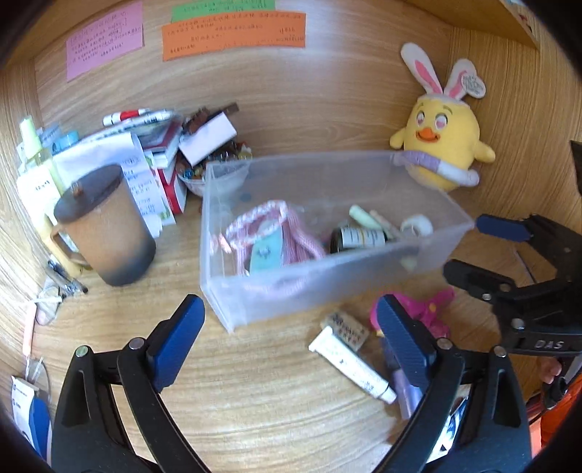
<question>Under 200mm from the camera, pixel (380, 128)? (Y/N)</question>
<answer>N.</answer>
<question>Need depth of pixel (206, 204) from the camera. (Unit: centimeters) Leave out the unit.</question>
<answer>18</answer>
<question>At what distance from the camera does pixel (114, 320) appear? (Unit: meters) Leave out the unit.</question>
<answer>0.17</answer>
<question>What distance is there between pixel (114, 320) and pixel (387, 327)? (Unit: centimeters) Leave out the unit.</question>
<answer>25</answer>
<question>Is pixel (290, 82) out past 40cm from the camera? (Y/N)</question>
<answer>N.</answer>
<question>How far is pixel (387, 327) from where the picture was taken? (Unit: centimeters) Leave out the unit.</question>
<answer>9</answer>
